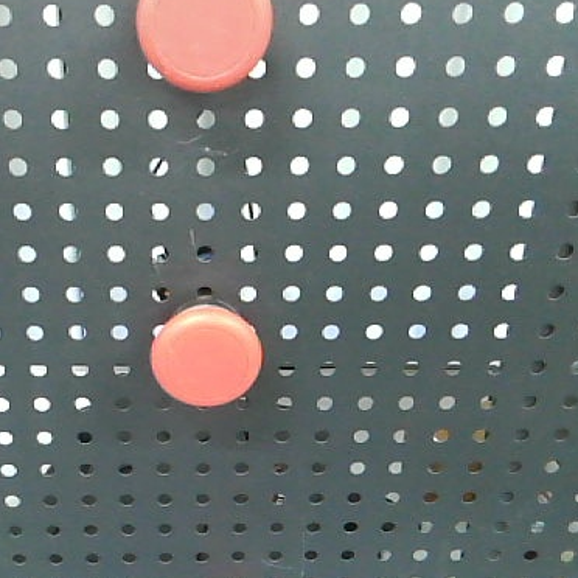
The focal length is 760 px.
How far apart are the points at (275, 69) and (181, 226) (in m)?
0.06
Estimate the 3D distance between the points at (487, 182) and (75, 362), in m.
0.16
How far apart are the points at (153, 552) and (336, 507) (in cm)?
8.1
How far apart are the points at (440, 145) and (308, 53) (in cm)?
5.5
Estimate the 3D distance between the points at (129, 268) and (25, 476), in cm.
10.2
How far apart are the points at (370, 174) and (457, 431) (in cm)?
11.4
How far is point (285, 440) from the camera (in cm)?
30.6
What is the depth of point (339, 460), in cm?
30.9
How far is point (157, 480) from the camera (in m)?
0.32
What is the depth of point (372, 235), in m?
0.27
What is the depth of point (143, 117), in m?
0.25
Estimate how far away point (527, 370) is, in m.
0.29
